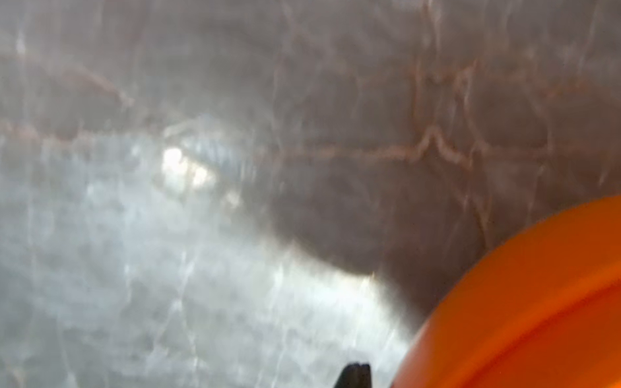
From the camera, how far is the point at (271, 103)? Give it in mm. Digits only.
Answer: 104
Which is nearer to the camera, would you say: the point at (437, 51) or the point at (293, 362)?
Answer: point at (437, 51)
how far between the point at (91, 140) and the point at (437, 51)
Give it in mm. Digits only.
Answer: 80
